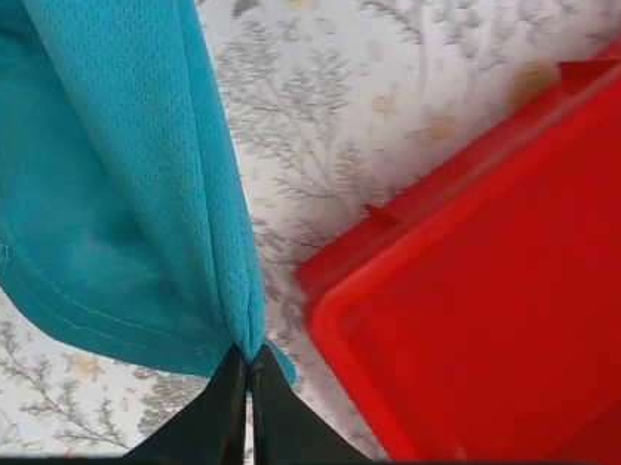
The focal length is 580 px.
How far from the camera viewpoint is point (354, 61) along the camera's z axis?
1.083ft

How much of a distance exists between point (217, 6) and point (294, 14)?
0.135ft

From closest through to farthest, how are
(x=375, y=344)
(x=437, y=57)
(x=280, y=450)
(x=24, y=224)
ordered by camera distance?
1. (x=280, y=450)
2. (x=24, y=224)
3. (x=437, y=57)
4. (x=375, y=344)

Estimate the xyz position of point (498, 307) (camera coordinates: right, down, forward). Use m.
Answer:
(0.128, 0.052, 0.409)

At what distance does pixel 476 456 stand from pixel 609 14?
0.31 meters

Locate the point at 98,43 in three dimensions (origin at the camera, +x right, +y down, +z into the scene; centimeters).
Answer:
(-5.3, -4.7, 14.4)

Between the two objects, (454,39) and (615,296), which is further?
(615,296)

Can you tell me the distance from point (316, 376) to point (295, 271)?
77 mm

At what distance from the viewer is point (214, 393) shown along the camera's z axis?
0.10 metres

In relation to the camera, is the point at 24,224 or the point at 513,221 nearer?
the point at 24,224

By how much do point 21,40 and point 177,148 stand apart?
0.409 ft

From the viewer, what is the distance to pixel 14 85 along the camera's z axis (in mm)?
225

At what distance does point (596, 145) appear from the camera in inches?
15.88

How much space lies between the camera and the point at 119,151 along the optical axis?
0.493 ft

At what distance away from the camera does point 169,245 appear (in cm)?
15.5

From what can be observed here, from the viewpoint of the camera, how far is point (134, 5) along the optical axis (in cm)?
14.4

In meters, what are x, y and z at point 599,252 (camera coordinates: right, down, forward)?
(0.203, 0.015, 0.430)

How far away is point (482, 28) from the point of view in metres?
0.35

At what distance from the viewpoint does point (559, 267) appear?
0.42 m

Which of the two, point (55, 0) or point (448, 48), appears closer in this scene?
point (55, 0)

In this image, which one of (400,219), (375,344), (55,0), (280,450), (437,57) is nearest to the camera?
(280,450)

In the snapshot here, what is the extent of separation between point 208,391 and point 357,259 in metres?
0.18

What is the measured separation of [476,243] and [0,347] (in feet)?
0.96
